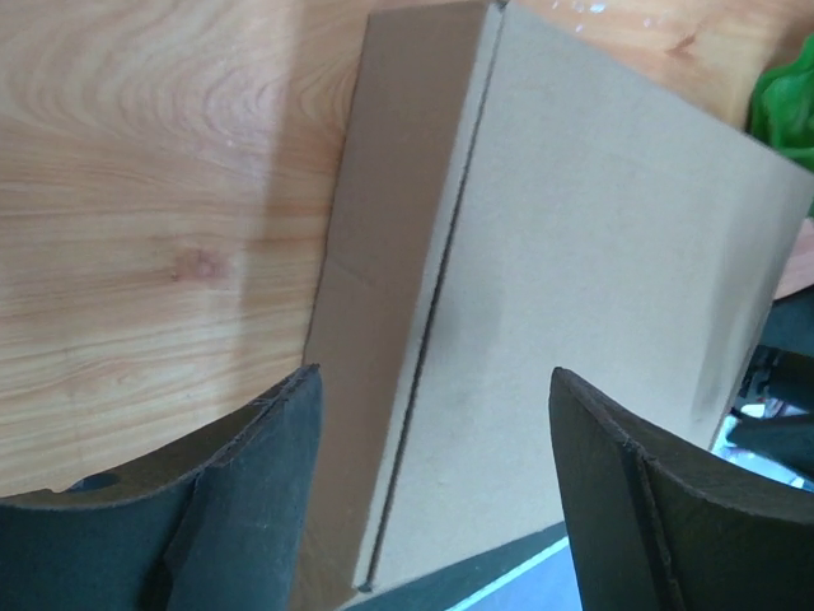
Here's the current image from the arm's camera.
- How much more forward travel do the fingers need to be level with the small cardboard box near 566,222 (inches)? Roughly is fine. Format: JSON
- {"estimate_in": 2}
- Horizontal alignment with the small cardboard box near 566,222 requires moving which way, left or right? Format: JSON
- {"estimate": "right"}
